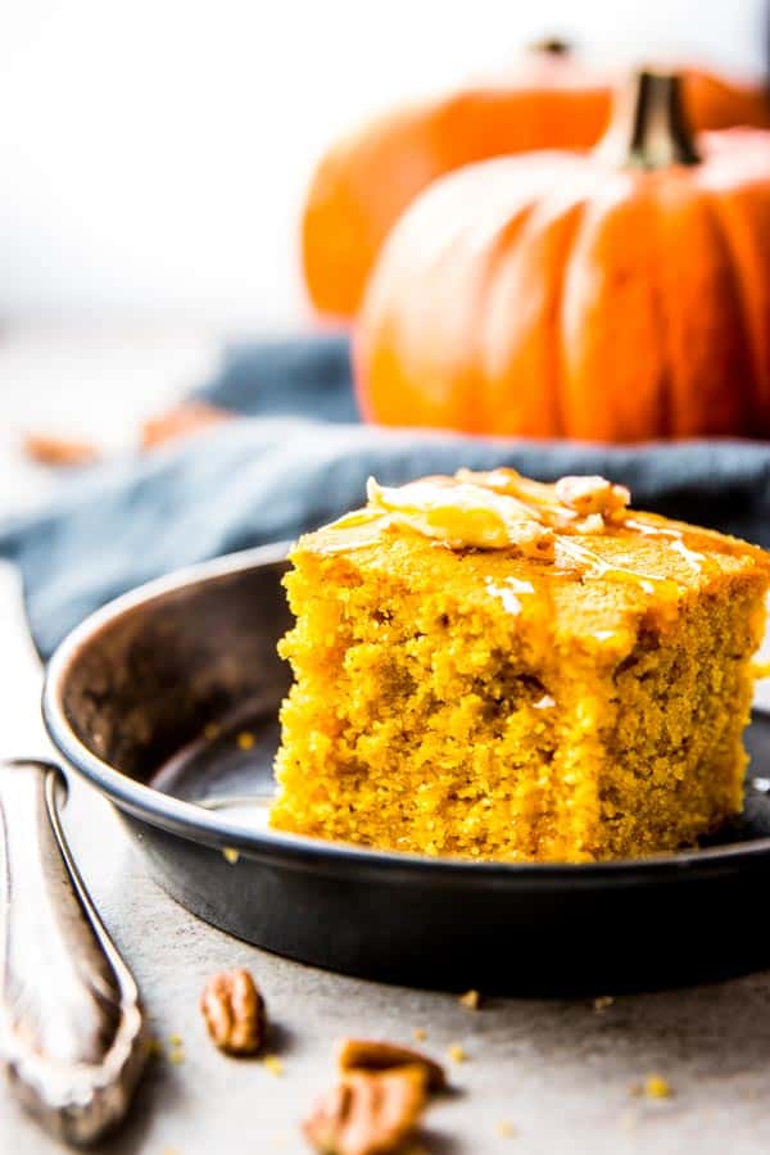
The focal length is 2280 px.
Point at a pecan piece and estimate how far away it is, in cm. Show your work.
Position in the image: (388, 1059)
Edges: (339, 1047), (444, 1073)
Apparent size = √((444 − 339)² + (1073 − 1047)²) = 108 px
Actual size ≈ 1.7 cm
Distance = focal length × actual size / apparent size = 2280 × 1.7 / 108 = 35.9 cm
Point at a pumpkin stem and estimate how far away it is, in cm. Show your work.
Position in the image: (648, 125)
Edges: (641, 167), (658, 72)
Apparent size = √((658 − 641)² + (167 − 72)²) = 97 px
Actual size ≈ 2.4 cm
Distance = focal length × actual size / apparent size = 2280 × 2.4 / 97 = 56.4 cm
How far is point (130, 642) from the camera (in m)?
0.451
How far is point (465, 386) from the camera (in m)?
0.557
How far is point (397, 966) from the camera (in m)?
0.374
